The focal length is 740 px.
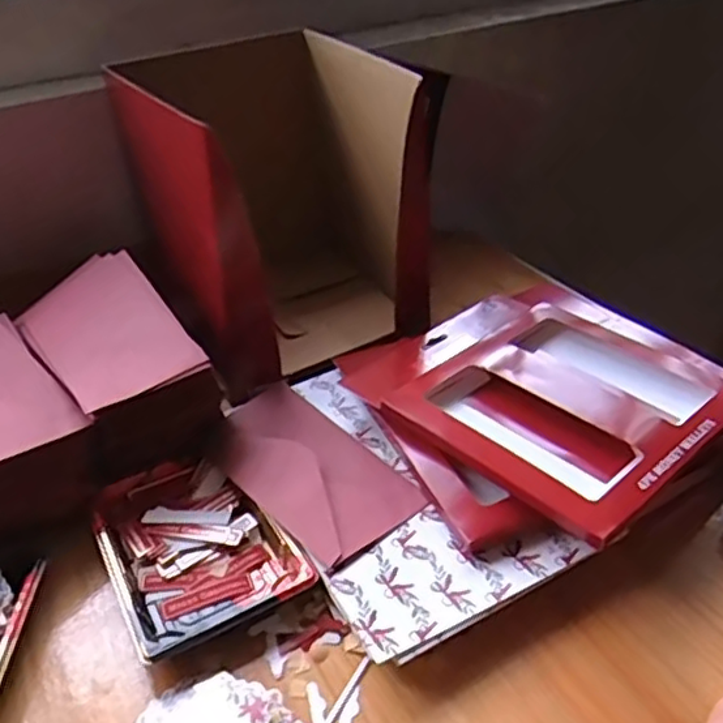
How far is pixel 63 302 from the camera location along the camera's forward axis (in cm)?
62.2

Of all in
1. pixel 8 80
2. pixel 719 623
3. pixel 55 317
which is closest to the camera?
pixel 719 623

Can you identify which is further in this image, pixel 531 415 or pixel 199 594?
pixel 531 415

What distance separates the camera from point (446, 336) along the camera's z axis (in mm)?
636

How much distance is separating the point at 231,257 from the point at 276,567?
0.233 m

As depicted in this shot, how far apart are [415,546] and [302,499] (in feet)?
0.275

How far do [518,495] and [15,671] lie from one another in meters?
0.324

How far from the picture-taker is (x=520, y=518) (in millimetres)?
467

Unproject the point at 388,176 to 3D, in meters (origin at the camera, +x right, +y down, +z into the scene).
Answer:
(0.023, -0.160, 0.641)

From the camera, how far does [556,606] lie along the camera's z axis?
0.452 metres

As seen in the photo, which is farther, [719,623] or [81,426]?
[81,426]

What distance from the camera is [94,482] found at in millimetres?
525

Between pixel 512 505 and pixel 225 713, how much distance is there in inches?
8.23

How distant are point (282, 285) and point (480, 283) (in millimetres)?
217

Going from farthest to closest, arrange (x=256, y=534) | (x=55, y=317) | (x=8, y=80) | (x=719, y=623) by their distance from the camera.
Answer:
(x=8, y=80) > (x=55, y=317) > (x=256, y=534) > (x=719, y=623)

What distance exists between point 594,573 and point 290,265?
43.5 cm

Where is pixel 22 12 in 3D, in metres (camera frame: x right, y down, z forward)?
(-0.343, -0.354, 0.750)

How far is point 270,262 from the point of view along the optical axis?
76.0 centimetres

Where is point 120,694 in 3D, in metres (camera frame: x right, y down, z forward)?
(-0.139, 0.193, 0.428)

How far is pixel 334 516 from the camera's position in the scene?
49.0 centimetres

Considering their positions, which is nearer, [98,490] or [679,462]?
[679,462]

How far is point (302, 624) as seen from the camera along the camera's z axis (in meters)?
0.455

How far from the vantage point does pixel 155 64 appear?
0.673 meters
